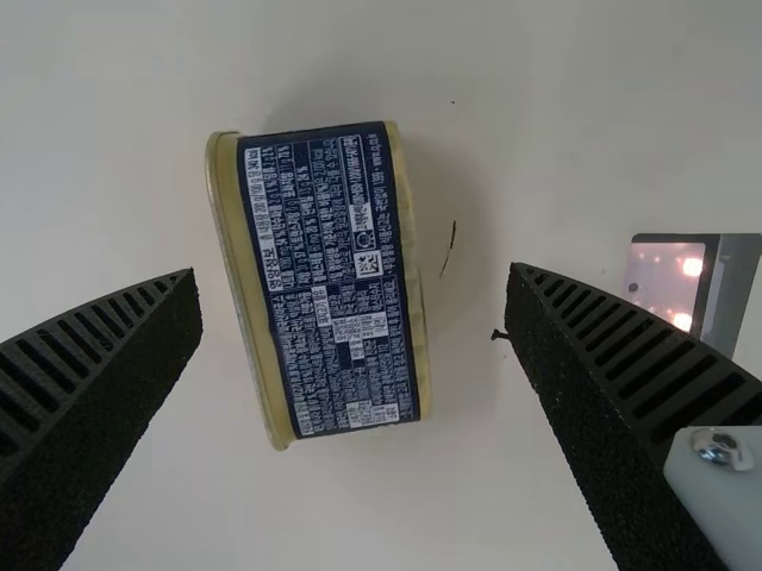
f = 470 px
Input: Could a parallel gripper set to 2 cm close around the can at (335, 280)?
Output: nope
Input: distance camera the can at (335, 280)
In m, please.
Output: about 0.127 m
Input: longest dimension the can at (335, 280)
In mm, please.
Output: about 88 mm
